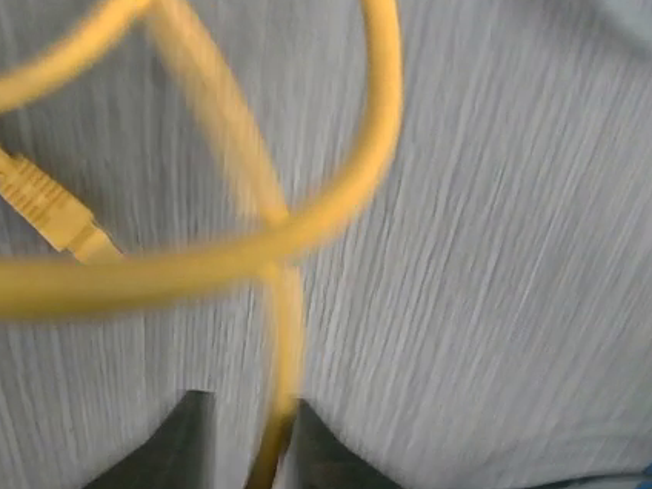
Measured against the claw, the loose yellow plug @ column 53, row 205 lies left.
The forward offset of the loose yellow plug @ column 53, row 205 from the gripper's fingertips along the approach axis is 0.043 metres.
